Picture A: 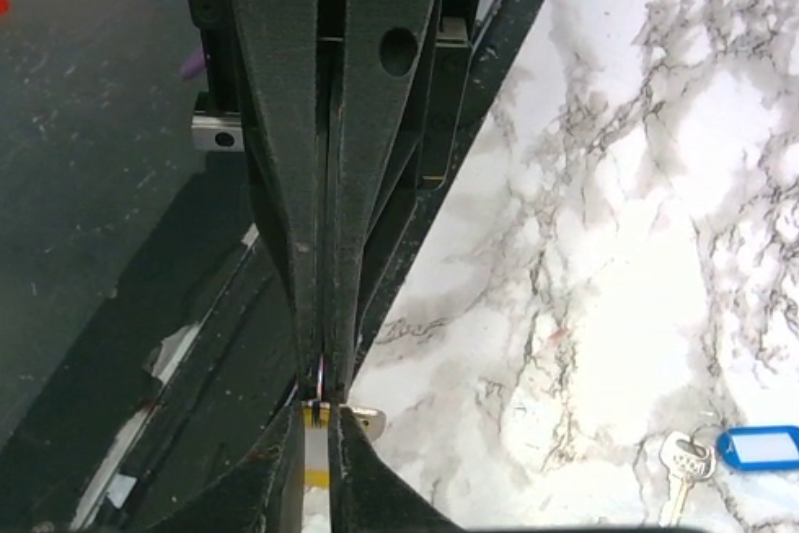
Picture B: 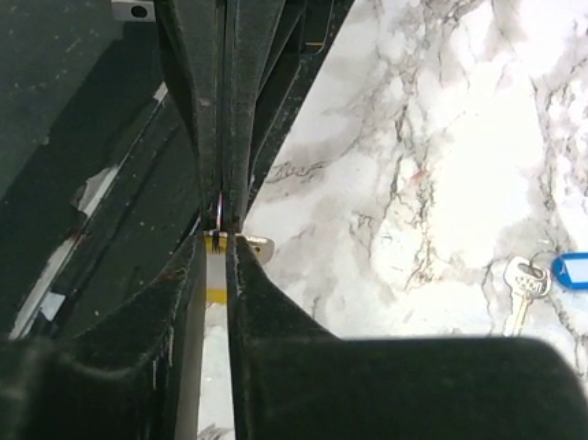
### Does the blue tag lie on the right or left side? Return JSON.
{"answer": "right"}

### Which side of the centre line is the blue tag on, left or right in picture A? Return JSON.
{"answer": "right"}

